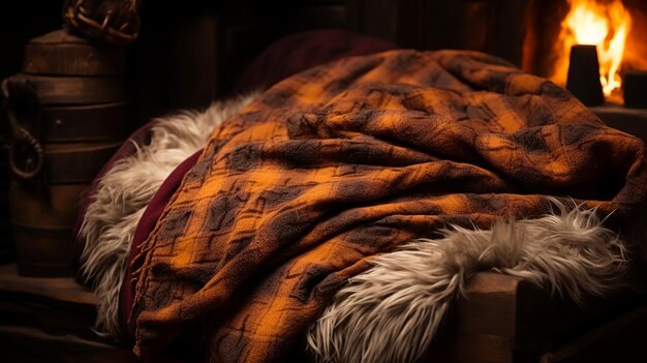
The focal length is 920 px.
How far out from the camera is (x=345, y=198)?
4.71 ft

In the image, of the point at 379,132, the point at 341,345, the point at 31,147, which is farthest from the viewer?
the point at 31,147

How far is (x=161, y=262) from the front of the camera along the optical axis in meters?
1.51

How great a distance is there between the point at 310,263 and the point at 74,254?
711 mm

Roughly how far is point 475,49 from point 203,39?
30.2 inches

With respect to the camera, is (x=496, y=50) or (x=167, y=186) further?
(x=496, y=50)

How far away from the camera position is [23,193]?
1975 millimetres

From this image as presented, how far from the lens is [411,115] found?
1582mm

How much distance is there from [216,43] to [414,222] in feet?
3.96

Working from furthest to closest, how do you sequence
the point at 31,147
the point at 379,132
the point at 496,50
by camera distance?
the point at 496,50
the point at 31,147
the point at 379,132

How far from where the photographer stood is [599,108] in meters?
2.05

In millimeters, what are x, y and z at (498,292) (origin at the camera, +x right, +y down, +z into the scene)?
(241, 152, 1267)

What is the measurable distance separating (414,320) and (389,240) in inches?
6.3

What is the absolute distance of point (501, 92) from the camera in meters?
1.97

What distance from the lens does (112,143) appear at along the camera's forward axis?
2.05 m

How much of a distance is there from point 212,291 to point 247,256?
0.07m

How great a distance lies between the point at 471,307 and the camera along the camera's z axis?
1289 millimetres

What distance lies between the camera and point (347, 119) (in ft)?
5.32

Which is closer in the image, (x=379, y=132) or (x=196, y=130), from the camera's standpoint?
(x=379, y=132)

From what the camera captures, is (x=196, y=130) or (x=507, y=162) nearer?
(x=507, y=162)

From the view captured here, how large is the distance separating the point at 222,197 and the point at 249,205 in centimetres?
7

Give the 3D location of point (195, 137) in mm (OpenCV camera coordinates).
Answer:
(-278, -97, 2002)

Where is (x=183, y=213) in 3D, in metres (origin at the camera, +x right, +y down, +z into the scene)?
(-0.24, 0.05, 1.57)
